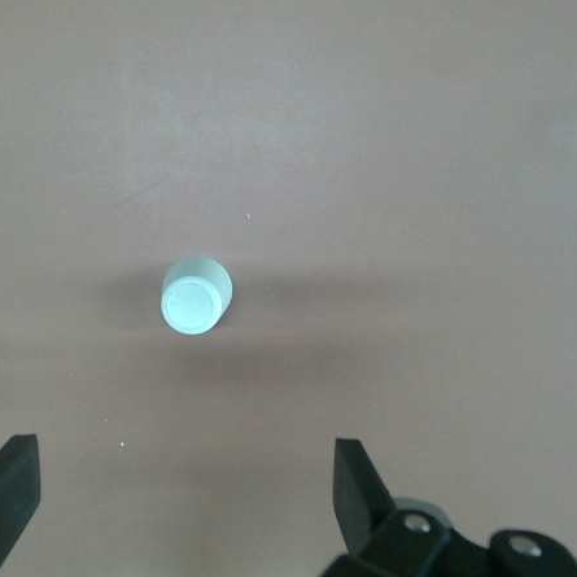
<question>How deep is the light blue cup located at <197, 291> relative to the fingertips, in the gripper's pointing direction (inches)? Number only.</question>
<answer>12</answer>
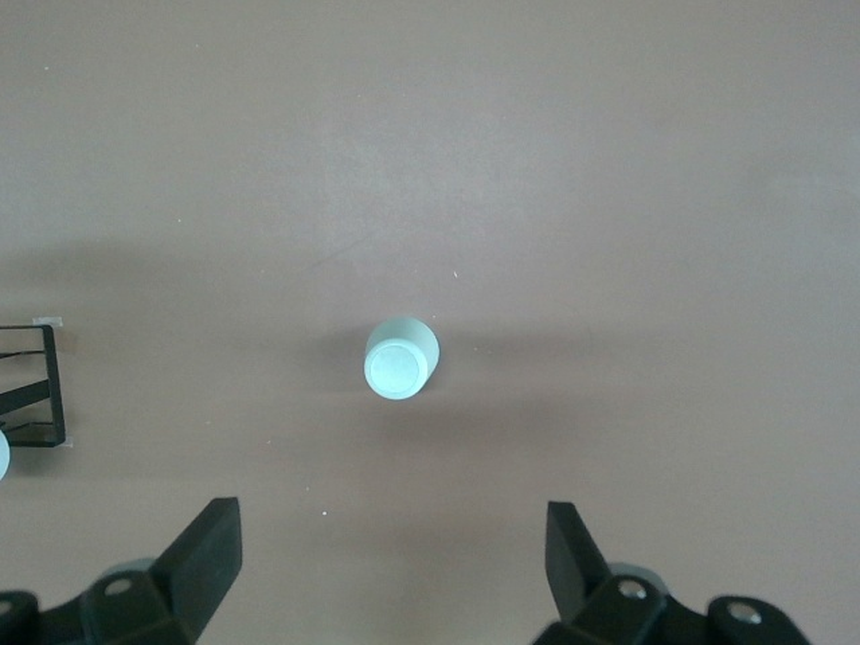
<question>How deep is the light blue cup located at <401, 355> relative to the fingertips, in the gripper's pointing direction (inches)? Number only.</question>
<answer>12</answer>
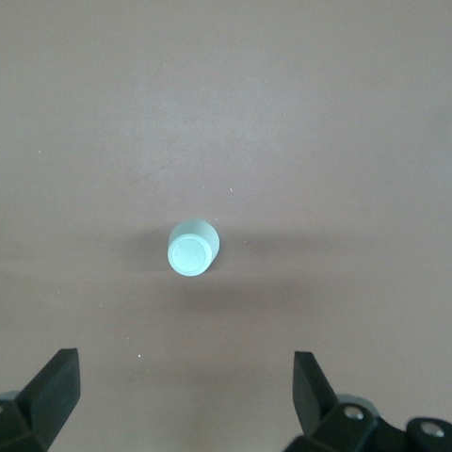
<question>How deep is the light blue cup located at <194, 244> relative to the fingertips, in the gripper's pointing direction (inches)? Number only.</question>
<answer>12</answer>
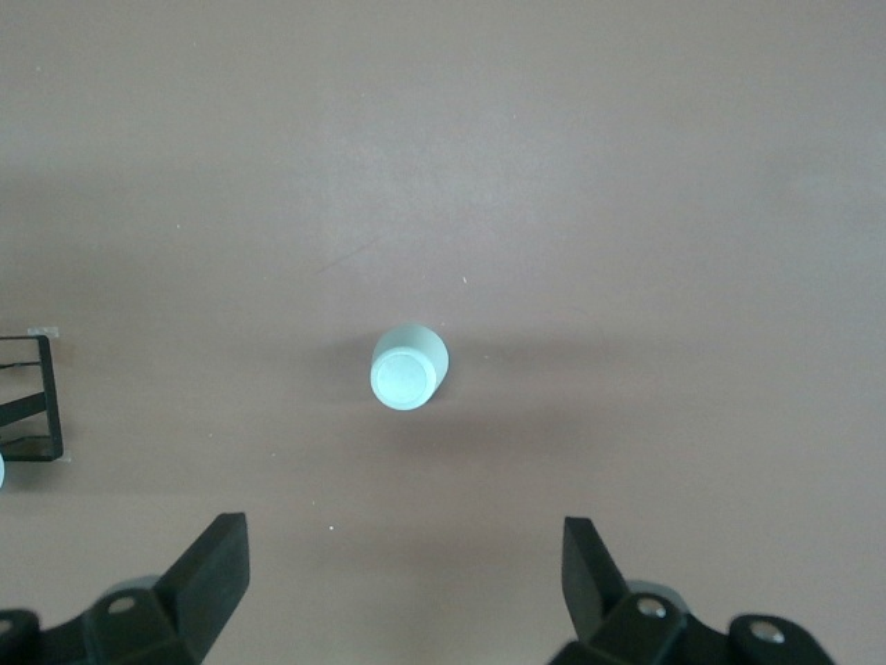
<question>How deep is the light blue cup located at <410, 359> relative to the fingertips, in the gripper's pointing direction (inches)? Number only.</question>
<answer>12</answer>
